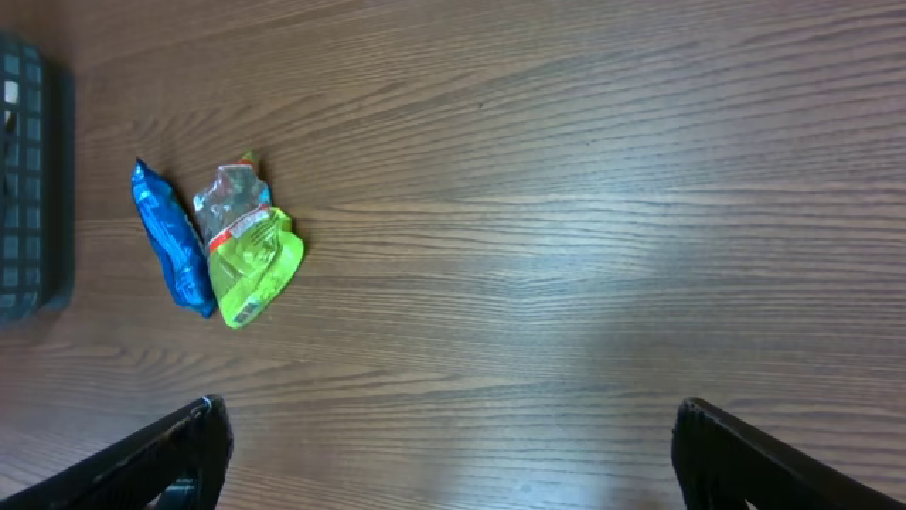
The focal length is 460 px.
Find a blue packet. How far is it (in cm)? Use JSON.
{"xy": [174, 240], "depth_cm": 49.7}
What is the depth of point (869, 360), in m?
0.33
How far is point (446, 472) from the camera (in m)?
0.43
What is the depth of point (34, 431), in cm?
62.0
